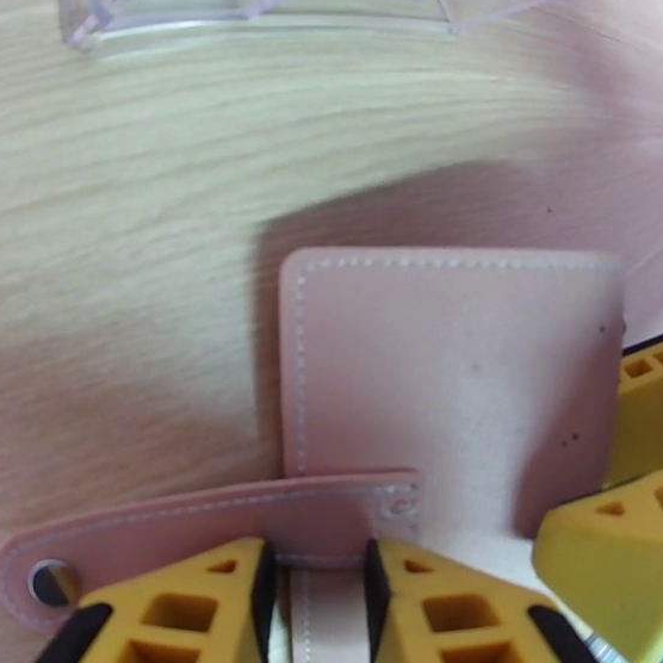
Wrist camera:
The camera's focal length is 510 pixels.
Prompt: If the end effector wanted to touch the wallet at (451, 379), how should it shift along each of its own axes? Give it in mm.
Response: right 23; up 34; forward 13

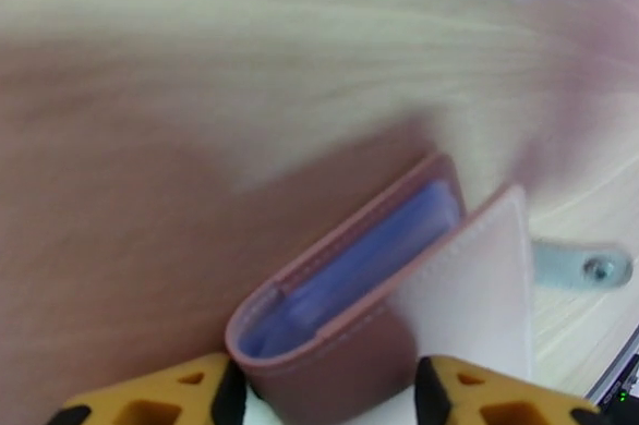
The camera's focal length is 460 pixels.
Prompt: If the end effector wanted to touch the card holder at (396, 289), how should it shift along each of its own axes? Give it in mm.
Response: right 12; up 21; forward 5

